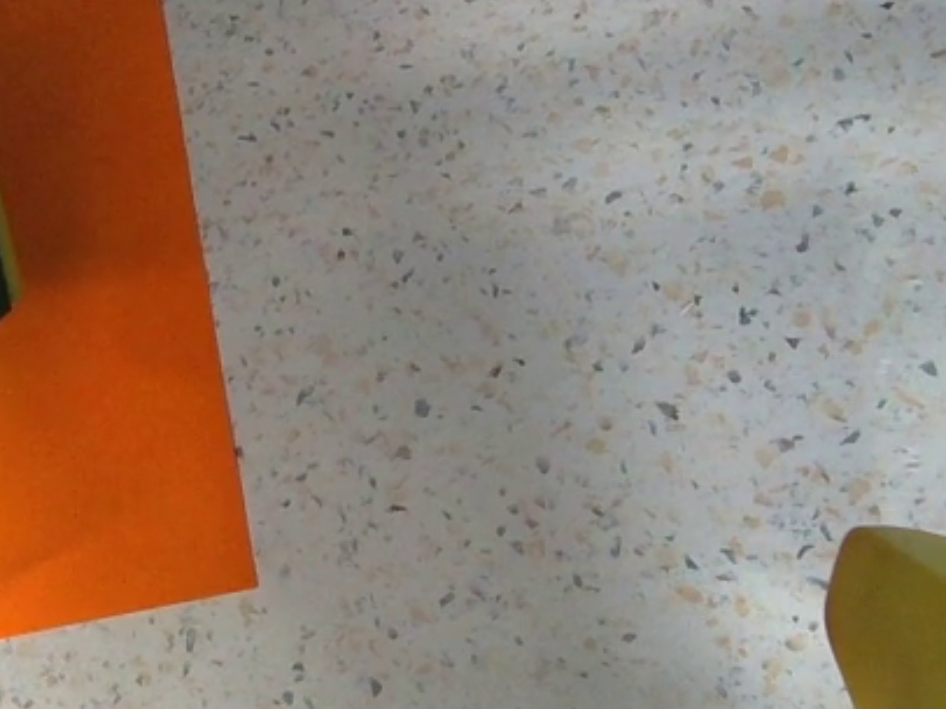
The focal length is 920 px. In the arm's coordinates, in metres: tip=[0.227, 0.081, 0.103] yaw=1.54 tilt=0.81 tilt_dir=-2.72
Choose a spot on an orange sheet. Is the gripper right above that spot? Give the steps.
Orange sheet: at (61, 474)
Where the gripper would land: (581, 527)
Error right in the image ≈ -0.131 m
Error up in the image ≈ 0.010 m
Image right, in the arm's axes = (cos(yaw), sin(yaw)) = (cos(1.54), sin(1.54)) = (0.031, 1.000)
Image up, in the arm's axes = (-sin(yaw), cos(yaw)) = (-1.000, 0.031)
Move = error right * image right + error up * image up = -0.131 * (0.031, 1.000) + 0.010 * (-1.000, 0.031) = (-0.014, -0.131) m
Goal = tip + move = (0.227, 0.081) + (-0.014, -0.131) = (0.213, -0.050) m
Distance to move = sqrt((-0.014)^2 + (-0.131)^2) = 0.132 m
Lined up (within 0.02 m)? 0.132 >= 0.02, so no
